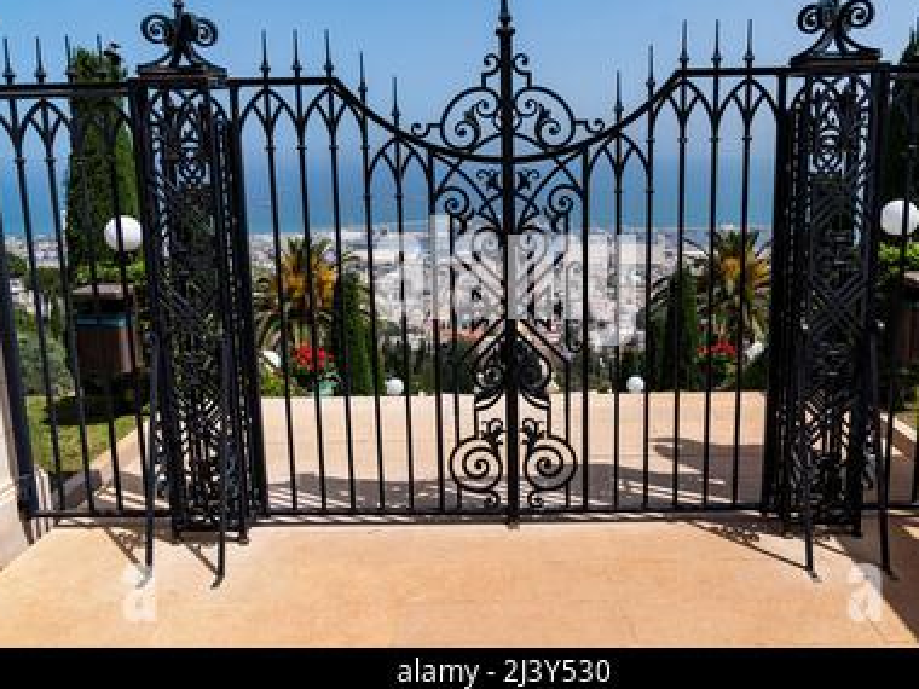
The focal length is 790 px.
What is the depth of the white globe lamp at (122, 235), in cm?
563.7
